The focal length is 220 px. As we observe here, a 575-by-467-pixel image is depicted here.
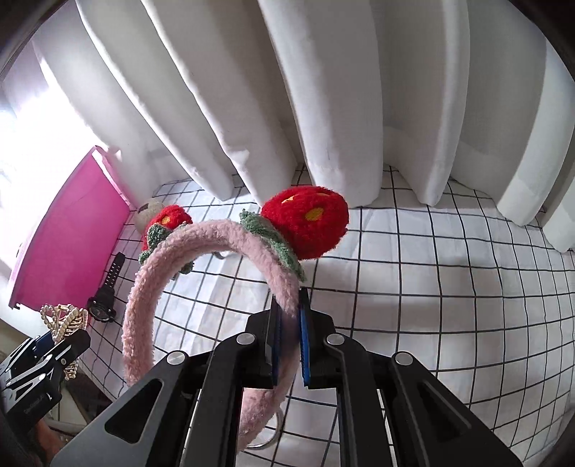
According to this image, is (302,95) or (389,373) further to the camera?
(302,95)

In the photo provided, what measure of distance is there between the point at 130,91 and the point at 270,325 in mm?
306

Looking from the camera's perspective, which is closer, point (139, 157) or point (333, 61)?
point (333, 61)

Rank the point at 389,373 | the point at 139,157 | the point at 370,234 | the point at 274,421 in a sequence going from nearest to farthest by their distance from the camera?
the point at 389,373
the point at 274,421
the point at 370,234
the point at 139,157

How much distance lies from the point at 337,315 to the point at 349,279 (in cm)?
4.1

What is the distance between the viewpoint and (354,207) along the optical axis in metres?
0.277

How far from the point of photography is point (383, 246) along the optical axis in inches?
9.40

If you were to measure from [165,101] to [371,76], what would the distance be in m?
0.241

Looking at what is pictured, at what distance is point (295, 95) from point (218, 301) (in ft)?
0.773

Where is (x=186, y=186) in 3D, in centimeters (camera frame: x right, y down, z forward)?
(-20.7, -11.7, 40.1)

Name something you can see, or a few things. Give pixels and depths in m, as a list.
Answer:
- fuzzy pink headband (144, 287): 0.117 m

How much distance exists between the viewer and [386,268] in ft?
0.734

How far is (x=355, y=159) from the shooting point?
0.213 meters

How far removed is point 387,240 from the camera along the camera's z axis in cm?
24.2

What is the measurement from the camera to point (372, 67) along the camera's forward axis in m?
0.139

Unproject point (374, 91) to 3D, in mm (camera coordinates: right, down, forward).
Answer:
(79, -143, 158)

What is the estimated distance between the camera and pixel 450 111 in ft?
0.442

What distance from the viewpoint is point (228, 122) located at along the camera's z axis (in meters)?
0.206
